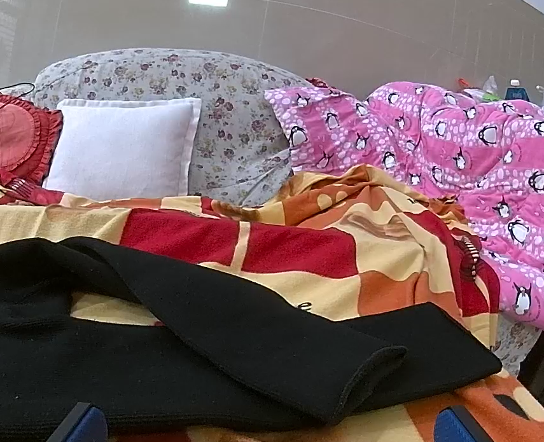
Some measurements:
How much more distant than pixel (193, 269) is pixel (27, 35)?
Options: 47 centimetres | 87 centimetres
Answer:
87 centimetres
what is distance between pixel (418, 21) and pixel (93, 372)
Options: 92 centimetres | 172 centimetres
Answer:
172 centimetres
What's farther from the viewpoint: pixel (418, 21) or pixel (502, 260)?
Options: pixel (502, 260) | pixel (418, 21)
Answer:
pixel (418, 21)
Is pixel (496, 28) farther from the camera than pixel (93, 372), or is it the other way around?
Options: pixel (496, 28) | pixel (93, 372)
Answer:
pixel (496, 28)
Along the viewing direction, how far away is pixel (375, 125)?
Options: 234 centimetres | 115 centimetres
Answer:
115 centimetres
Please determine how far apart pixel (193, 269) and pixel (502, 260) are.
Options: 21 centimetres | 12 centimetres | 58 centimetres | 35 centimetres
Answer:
58 centimetres
